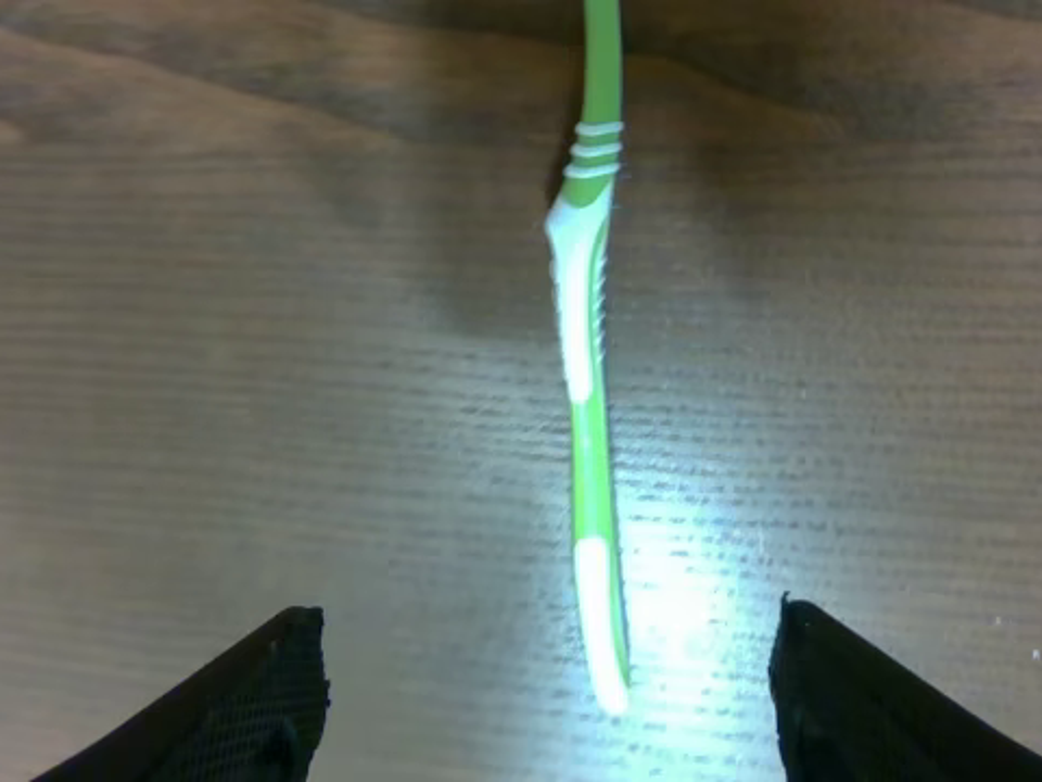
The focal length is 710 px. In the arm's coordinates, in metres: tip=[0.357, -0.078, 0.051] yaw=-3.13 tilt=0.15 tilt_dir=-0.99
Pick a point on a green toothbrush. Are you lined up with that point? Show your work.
Green toothbrush: pixel (578, 220)
Spot straight below the gripper: (555, 455)
Error right in the picture ≈ 0.005 m
Error up in the picture ≈ 0.051 m
Picture right, in the arm's axes = (cos(yaw), sin(yaw)) = (cos(-3.13), sin(-3.13)) = (-1.000, -0.012)
Picture up, in the arm's axes = (-sin(yaw), cos(yaw)) = (0.012, -1.000)
Move = error right × picture right + error up × picture up = 0.005 × (-1.000, -0.012) + 0.051 × (0.012, -1.000) = (-0.004, -0.051) m
New position = tip + move = (0.357, -0.078) + (-0.004, -0.051) = (0.353, -0.129) m
Distance to move = √((-0.004)² + (-0.051)²) = 0.051 m
Lined up (within 0.02 m)? 0.051 ≥ 0.02, so no
